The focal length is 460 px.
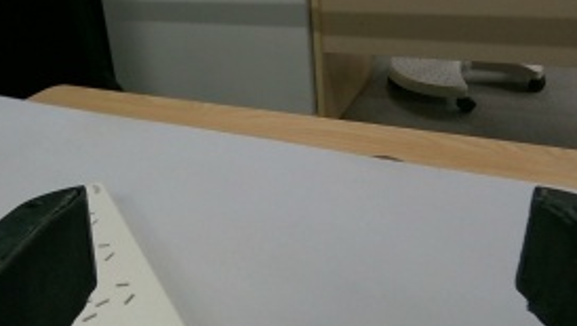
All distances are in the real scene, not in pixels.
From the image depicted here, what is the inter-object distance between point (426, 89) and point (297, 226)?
1.608 meters

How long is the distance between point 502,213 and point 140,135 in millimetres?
354

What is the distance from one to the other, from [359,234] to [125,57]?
177.7cm

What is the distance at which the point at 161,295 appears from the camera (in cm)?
25.7

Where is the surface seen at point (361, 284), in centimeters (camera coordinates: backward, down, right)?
(-28.6, 7.6, 4.5)

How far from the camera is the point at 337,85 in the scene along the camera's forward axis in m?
1.750

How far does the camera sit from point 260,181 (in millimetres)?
392

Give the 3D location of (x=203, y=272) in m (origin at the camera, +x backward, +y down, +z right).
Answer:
(-0.305, 0.074, -0.058)

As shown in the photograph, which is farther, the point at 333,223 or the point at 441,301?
the point at 333,223

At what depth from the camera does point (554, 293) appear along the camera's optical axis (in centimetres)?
8.7

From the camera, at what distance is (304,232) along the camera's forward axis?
0.333m

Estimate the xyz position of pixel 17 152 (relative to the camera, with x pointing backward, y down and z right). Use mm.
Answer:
(-479, -12, -294)

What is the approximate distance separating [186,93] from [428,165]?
5.094 ft

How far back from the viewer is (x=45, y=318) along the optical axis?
0.239ft

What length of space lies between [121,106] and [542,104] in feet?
5.444

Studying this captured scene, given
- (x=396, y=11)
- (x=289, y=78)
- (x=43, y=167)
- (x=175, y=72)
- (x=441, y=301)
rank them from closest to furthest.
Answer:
(x=441, y=301), (x=43, y=167), (x=396, y=11), (x=289, y=78), (x=175, y=72)

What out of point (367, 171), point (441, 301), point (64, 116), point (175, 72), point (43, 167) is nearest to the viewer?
point (441, 301)

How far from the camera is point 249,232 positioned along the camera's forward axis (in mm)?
337

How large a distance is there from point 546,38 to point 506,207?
1.147 metres

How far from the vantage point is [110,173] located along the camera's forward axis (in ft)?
1.395

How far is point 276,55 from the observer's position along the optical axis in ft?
5.292

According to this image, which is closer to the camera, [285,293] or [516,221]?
[285,293]

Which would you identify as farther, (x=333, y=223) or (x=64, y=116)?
(x=64, y=116)
